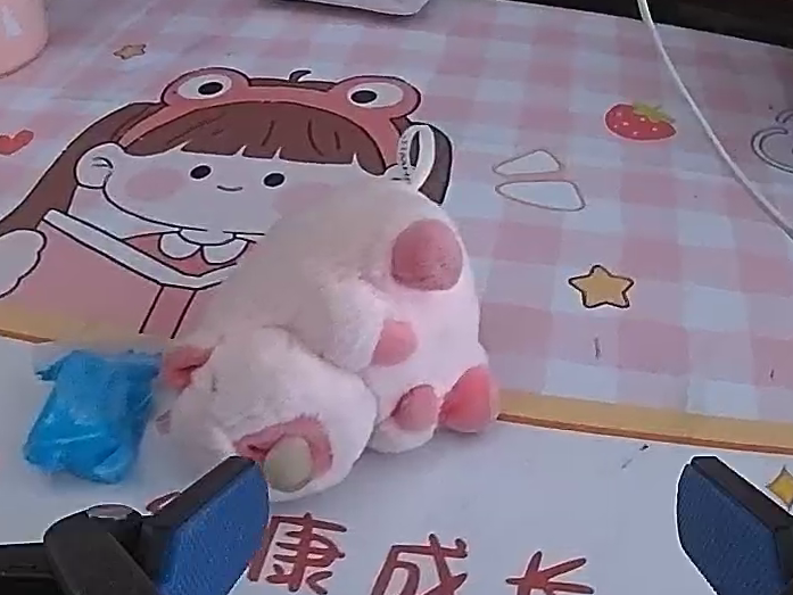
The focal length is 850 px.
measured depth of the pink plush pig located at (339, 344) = 0.225 metres
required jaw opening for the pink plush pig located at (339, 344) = 0.099 metres
